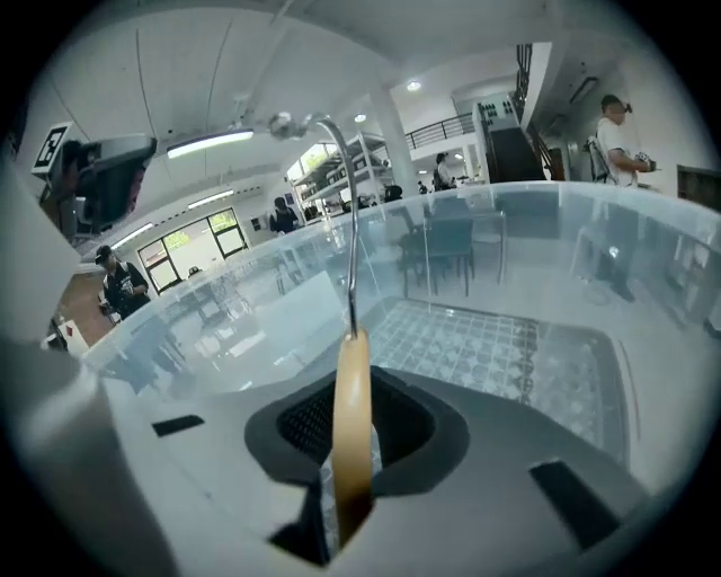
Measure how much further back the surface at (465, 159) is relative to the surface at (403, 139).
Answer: 3.17 m.
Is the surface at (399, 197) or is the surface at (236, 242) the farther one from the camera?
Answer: The surface at (236, 242) is the farther one.
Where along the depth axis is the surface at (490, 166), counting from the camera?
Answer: About 2.67 m.
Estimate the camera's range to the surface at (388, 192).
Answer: Around 2.00 m.
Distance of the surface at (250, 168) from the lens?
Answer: The surface at (250, 168) sits about 3.34 m away.
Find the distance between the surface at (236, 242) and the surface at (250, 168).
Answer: Straight line: 2.73 m.
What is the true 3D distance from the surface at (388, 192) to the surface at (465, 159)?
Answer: Somewhere around 6.08 m.
